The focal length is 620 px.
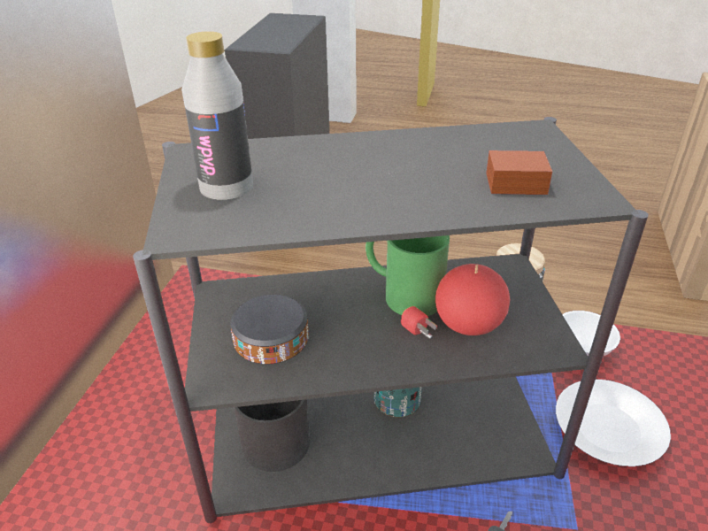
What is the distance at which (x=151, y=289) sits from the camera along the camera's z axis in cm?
53.0

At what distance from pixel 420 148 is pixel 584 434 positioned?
0.458 m

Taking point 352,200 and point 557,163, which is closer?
point 352,200

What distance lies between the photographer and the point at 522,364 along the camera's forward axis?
0.676m

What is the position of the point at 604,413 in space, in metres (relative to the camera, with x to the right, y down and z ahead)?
(0.349, 0.206, 0.865)

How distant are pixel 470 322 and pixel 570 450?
0.225 meters

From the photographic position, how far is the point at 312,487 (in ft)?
2.540

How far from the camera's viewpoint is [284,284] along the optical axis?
2.596ft

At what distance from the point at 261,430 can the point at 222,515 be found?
114 mm

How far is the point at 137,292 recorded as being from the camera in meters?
1.073

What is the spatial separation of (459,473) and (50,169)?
0.661 meters

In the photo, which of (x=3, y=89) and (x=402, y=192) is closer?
(x=402, y=192)

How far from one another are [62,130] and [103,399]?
381mm

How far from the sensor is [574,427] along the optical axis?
727 mm

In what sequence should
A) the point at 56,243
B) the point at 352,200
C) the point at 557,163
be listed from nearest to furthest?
1. the point at 352,200
2. the point at 557,163
3. the point at 56,243

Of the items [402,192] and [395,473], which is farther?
[395,473]

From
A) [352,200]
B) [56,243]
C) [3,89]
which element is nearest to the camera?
[352,200]

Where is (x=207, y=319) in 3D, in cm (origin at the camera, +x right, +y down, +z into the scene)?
(-17.4, 6.4, 74.0)

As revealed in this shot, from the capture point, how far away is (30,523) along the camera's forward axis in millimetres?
745

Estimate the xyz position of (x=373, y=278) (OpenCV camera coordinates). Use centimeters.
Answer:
(2.4, 1.6, 80.0)

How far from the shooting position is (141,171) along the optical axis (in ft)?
3.395

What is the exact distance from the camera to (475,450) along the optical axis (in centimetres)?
81.6

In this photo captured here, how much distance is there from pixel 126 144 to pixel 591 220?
28.72 inches
